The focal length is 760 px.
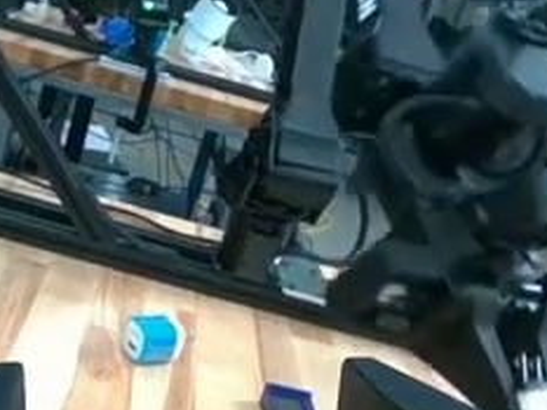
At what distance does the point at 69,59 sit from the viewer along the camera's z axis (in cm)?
160.1

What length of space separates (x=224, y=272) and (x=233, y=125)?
0.99m

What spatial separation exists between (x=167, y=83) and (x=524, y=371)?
1300 mm

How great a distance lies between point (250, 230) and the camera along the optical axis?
68.7 centimetres

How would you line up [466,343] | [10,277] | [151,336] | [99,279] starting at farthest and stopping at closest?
1. [99,279]
2. [10,277]
3. [151,336]
4. [466,343]

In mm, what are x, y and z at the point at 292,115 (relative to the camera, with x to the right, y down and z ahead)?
(12, -72, 646)

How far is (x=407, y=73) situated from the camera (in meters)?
0.52

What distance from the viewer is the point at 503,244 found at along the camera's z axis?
0.46m

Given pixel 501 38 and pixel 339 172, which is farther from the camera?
pixel 339 172

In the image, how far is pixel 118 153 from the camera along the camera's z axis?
3.02 meters

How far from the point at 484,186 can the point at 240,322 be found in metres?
0.27

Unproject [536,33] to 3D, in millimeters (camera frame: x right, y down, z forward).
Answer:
(148, -98, 489)

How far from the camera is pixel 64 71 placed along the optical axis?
160.7 centimetres

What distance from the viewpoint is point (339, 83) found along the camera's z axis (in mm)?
560

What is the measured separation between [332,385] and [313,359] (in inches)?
1.50

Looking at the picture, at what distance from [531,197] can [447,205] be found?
0.161 feet

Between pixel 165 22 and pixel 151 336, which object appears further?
pixel 165 22

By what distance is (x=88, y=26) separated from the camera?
183.4 cm

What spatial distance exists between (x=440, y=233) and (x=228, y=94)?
1.28 metres

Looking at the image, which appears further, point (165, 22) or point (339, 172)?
point (165, 22)

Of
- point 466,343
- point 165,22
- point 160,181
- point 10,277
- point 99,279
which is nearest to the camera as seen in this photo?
point 466,343

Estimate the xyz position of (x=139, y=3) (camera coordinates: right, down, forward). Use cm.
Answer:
(-32.3, -48.1, 184.4)

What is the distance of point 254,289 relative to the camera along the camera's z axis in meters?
0.70
